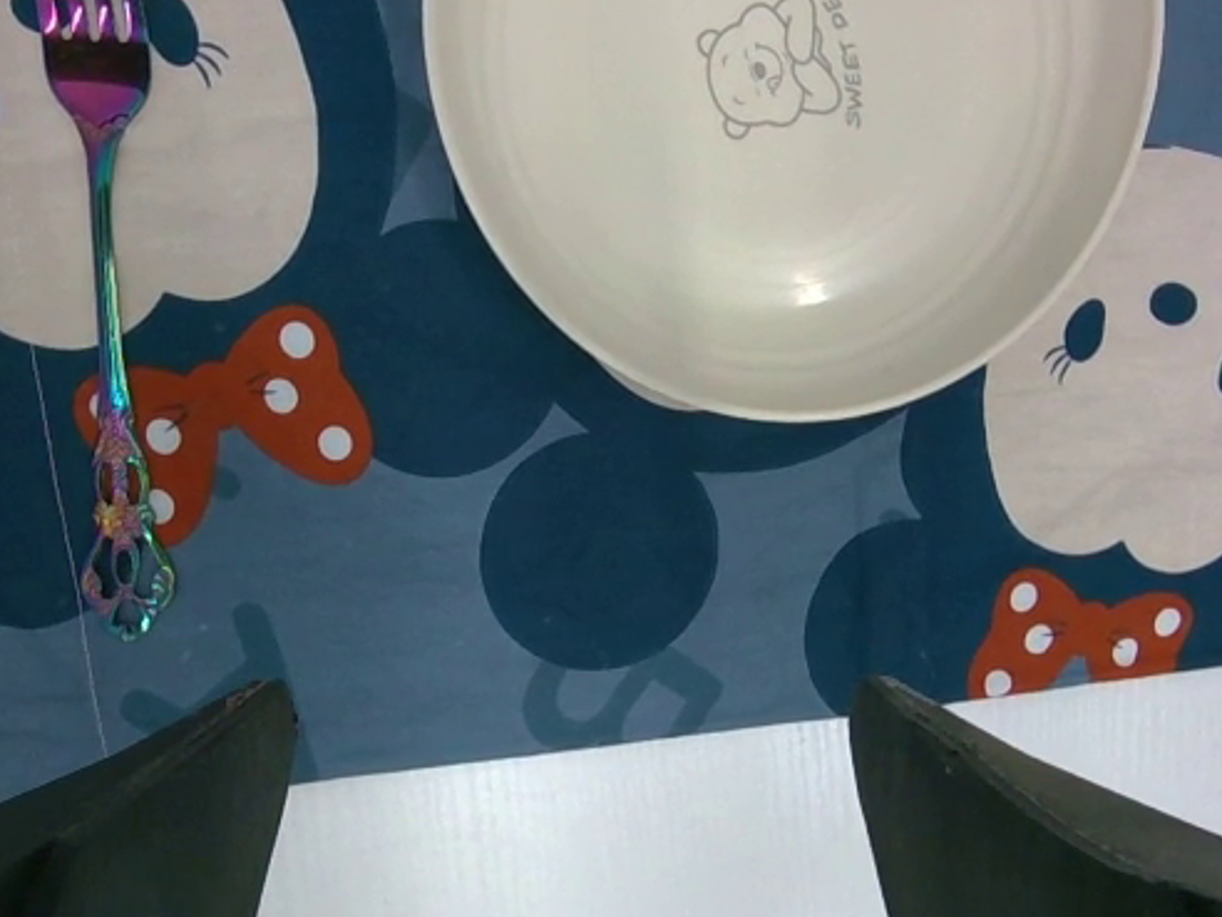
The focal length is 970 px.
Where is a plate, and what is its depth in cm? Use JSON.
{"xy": [788, 205], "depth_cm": 28.0}
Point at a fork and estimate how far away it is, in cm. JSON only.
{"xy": [93, 33], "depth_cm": 24.9}
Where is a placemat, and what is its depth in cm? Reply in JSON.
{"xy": [490, 555], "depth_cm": 28.9}
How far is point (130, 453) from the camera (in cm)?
27.0
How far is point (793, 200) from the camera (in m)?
0.280
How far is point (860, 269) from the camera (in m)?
0.287
